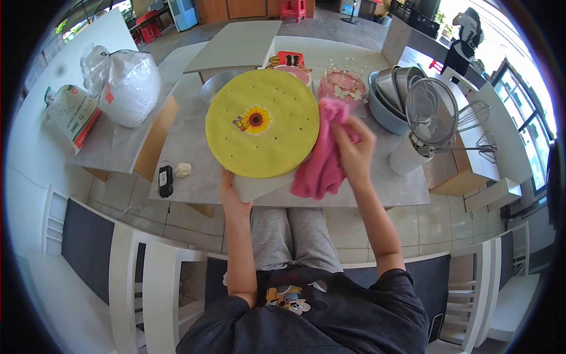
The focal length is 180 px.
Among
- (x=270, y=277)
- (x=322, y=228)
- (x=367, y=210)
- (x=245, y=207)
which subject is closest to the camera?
(x=367, y=210)

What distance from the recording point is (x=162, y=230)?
0.91m

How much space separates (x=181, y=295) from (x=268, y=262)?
707 mm

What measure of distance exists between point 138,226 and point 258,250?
0.98 m

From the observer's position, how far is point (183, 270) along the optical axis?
0.78m

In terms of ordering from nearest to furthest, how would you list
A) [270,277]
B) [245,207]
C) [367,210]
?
[367,210]
[245,207]
[270,277]

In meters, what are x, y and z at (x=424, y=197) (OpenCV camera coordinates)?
(0.519, 0.054, 0.517)

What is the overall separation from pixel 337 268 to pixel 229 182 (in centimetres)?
40.0

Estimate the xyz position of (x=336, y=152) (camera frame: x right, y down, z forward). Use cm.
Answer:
(8.2, -4.7, 27.2)

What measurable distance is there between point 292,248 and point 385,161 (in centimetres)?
43.0

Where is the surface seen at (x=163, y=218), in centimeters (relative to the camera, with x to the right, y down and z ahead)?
(-74.3, 21.7, 93.2)

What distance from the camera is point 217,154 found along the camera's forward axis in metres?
0.27

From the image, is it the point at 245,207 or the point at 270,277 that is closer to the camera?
the point at 245,207

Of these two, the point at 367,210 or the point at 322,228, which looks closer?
the point at 367,210

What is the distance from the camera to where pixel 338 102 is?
0.25 metres

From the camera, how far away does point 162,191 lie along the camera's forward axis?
1.590 feet

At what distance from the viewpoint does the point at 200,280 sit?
2.736 feet

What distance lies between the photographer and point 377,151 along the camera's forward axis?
0.58 metres

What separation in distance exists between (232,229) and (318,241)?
0.27 meters

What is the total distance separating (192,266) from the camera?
32.27 inches

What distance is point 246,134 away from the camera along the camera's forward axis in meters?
0.26

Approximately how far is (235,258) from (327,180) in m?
0.23
